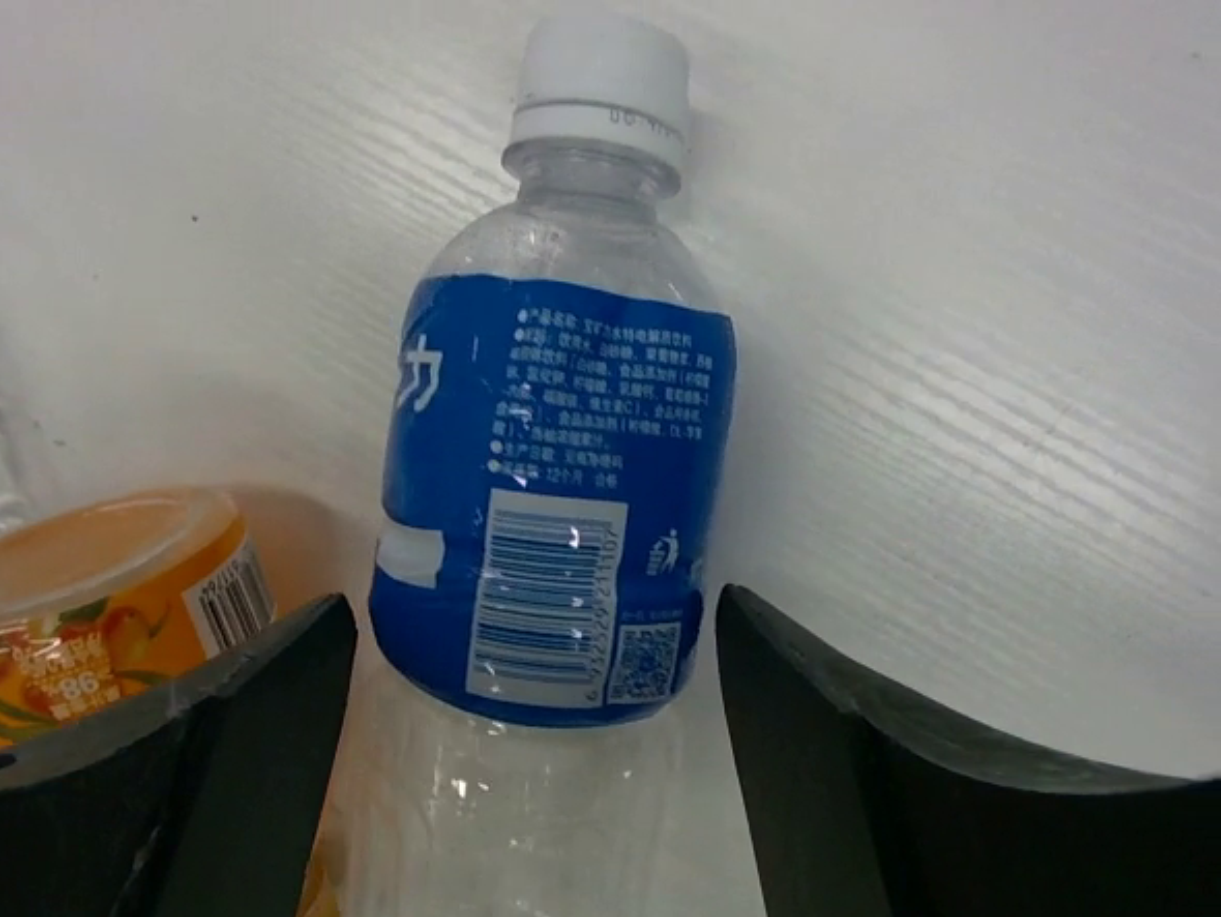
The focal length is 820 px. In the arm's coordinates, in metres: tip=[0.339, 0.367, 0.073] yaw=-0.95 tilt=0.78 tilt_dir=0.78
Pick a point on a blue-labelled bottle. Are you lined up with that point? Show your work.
Blue-labelled bottle: pixel (559, 499)
Spot straight below the gripper: (534, 608)
Gap right in the picture ≈ 0.008 m
Gap up in the picture ≈ 0.022 m
Picture right, in the arm's axes = (cos(yaw), sin(yaw)) = (cos(-0.95), sin(-0.95)) = (0.582, -0.813)
Picture up, in the arm's axes = (-sin(yaw), cos(yaw)) = (0.813, 0.582)
Move = gap right * picture right + gap up * picture up = 0.008 * (0.582, -0.813) + 0.022 * (0.813, 0.582) = (0.023, 0.006) m
New position = tip + move = (0.339, 0.367) + (0.023, 0.006) = (0.362, 0.373) m
Distance to move = sqrt(0.023^2 + 0.006^2) = 0.024 m
Lined up (within 0.02 m)? 0.024 >= 0.02, so no
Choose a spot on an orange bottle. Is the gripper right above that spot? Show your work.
Orange bottle: pixel (85, 611)
Spot straight below the gripper: (534, 608)
Gap right in the picture ≈ -0.071 m
Gap up in the picture ≈ 0.003 m
Picture right, in the arm's axes = (cos(yaw), sin(yaw)) = (cos(-0.95), sin(-0.95)) = (0.582, -0.813)
Picture up, in the arm's axes = (-sin(yaw), cos(yaw)) = (0.813, 0.582)
Move = gap right * picture right + gap up * picture up = -0.071 * (0.582, -0.813) + 0.003 * (0.813, 0.582) = (-0.039, 0.059) m
New position = tip + move = (0.339, 0.367) + (-0.039, 0.059) = (0.300, 0.426) m
Distance to move = sqrt((-0.039)^2 + 0.059^2) = 0.071 m
Lined up (within 0.02 m)? 0.071 >= 0.02, so no
